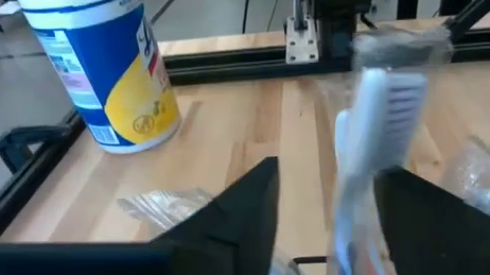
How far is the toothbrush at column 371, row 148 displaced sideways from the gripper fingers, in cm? right: 1.3
